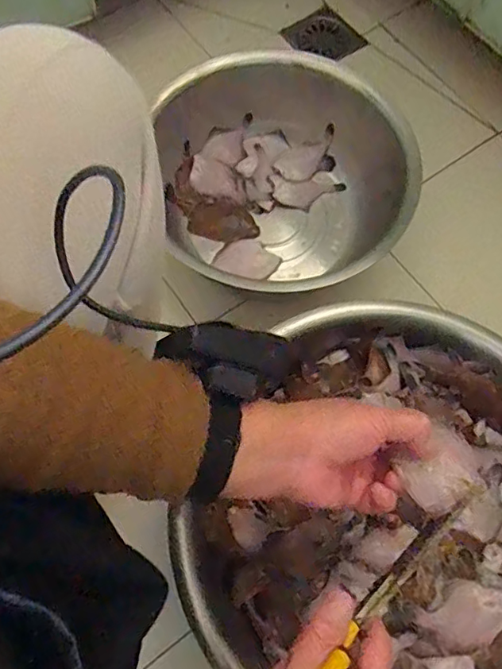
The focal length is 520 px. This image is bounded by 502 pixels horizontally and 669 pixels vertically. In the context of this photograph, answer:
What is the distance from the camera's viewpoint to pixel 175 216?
77.1cm

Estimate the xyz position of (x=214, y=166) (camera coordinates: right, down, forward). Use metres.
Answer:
(-0.055, -0.257, 0.793)

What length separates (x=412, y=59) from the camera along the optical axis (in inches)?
36.25

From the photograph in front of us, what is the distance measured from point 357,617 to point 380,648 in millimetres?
23

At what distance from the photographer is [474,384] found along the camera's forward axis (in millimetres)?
583

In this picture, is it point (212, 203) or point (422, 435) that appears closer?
point (422, 435)

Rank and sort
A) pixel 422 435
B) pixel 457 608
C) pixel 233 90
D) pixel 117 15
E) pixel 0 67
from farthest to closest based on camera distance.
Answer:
pixel 117 15
pixel 233 90
pixel 457 608
pixel 422 435
pixel 0 67

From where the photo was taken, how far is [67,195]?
0.27 meters

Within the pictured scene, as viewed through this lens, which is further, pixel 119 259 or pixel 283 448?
pixel 119 259

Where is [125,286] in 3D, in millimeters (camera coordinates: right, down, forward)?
(-91, -35, 378)

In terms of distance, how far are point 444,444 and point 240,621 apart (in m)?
0.30

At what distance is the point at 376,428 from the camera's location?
34.3 cm

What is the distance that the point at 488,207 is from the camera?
826 millimetres

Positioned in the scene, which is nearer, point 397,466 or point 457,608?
point 397,466

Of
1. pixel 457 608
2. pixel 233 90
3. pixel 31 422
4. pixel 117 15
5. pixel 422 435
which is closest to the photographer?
pixel 31 422

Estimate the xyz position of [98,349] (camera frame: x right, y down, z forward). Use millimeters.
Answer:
(-86, 9, 293)

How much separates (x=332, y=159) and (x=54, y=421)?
0.68 metres

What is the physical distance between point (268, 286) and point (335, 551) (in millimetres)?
298

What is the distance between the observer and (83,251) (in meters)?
0.33

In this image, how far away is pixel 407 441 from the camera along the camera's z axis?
351mm

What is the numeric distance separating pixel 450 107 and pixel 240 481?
2.743 feet

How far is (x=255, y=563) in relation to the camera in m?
0.53

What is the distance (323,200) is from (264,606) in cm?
56.4
